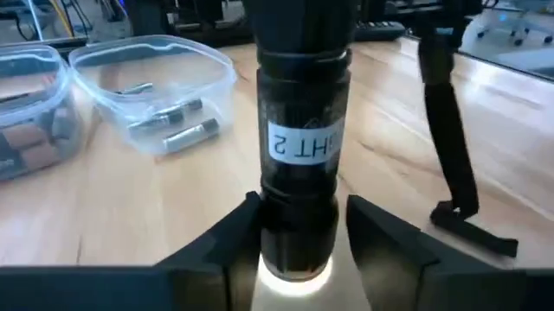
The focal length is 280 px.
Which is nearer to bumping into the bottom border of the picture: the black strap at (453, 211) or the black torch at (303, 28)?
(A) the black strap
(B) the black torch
A

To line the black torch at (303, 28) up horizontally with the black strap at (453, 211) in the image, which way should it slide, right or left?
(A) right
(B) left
A

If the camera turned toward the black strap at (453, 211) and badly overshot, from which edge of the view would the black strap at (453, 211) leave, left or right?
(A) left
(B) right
A

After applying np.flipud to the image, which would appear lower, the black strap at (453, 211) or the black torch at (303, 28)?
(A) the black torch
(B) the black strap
A

